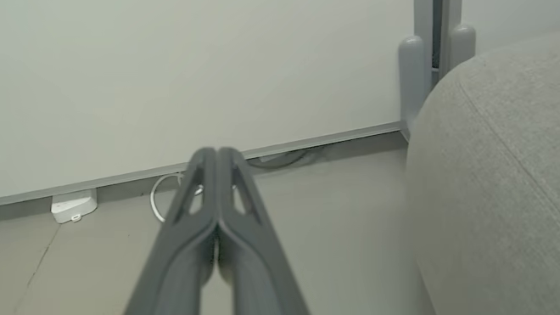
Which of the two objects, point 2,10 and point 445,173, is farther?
point 2,10

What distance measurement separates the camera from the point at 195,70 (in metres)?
0.687

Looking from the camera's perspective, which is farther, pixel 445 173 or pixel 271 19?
pixel 271 19

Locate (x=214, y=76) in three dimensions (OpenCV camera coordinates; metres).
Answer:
(-0.114, -0.138, 0.698)

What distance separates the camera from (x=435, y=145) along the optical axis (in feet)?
1.315

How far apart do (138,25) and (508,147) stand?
1.762ft

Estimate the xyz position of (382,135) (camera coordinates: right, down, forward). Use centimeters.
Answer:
(20.7, -4.6, 89.2)

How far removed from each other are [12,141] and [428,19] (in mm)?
776

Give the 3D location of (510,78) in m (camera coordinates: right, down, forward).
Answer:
(0.190, -0.066, 0.368)

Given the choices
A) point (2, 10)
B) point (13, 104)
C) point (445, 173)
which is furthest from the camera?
point (13, 104)

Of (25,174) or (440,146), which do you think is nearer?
(440,146)

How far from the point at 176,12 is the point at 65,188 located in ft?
1.485

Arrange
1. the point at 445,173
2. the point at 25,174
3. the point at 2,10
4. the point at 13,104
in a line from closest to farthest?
the point at 445,173, the point at 2,10, the point at 13,104, the point at 25,174

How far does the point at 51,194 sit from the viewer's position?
821 millimetres

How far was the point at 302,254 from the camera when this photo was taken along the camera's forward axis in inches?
27.13

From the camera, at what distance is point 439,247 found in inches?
15.70

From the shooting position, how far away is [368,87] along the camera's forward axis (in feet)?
2.434

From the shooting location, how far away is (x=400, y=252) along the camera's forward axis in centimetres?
66.7

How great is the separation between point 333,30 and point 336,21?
0.016 m

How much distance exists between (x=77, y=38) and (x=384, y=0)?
0.492 meters

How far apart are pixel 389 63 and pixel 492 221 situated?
17.99 inches

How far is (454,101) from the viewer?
39.6 cm

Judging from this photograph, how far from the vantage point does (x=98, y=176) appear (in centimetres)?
80.5
